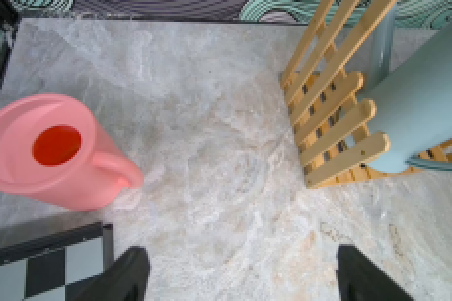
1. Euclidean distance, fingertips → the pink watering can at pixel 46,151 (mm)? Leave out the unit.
228
